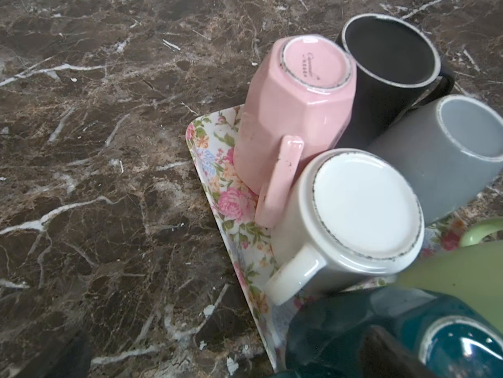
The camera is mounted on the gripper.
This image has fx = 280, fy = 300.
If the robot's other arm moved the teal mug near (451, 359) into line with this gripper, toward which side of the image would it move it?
Left.
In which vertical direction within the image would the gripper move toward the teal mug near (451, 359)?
Down.
